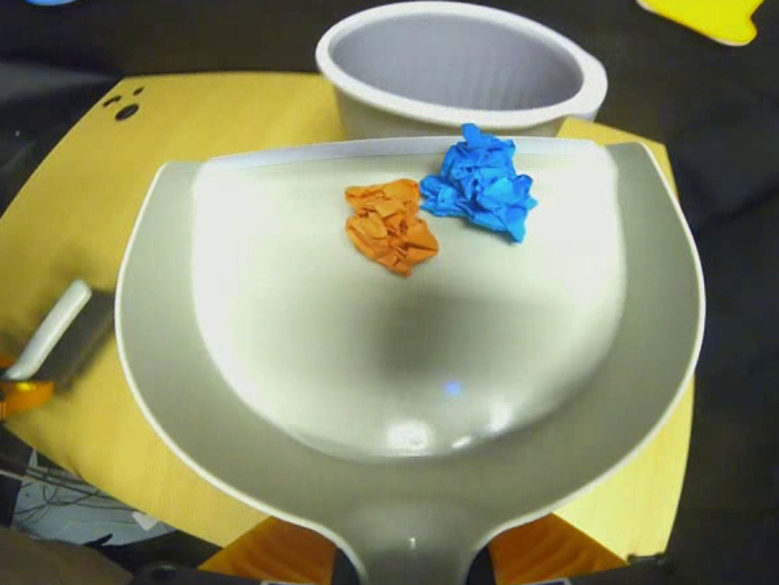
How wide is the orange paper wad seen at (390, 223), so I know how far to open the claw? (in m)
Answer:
0.031 m
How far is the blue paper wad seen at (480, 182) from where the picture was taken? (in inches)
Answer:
6.3 in
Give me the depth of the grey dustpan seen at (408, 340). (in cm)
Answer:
15.6 cm
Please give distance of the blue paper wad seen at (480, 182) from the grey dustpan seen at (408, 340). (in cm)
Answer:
7.6 cm
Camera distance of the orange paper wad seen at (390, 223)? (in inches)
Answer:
6.6 in
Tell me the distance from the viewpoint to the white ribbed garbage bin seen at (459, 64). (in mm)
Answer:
405 mm
